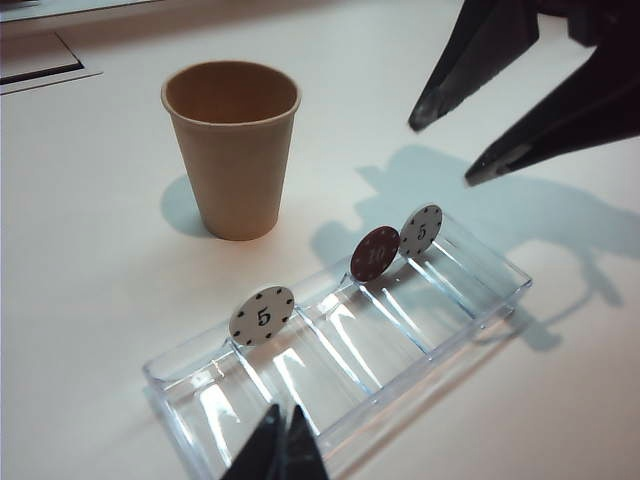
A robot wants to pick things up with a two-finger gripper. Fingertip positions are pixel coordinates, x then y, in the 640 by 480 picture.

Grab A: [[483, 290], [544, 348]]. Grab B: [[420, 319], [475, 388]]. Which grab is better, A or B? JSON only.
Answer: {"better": "B", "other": "off_balance"}

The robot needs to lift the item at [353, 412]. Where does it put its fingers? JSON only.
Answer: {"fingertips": [[417, 340], [454, 378]]}

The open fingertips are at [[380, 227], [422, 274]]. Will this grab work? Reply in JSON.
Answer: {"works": true}

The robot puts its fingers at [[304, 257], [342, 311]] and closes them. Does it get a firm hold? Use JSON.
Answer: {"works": false, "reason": "misses"}

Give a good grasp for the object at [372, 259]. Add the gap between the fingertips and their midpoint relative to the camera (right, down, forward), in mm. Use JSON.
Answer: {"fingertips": [[355, 239], [430, 268]], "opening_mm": 50, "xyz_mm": [40, 8, 285]}

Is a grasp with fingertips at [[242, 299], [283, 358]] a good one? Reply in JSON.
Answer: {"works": true}

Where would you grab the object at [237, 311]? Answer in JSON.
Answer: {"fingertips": [[228, 304], [296, 351]]}

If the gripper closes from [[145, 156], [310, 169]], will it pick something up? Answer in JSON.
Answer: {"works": true}

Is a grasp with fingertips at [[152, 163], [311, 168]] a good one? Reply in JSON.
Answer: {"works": true}

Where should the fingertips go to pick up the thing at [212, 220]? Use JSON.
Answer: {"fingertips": [[155, 135], [311, 136]]}

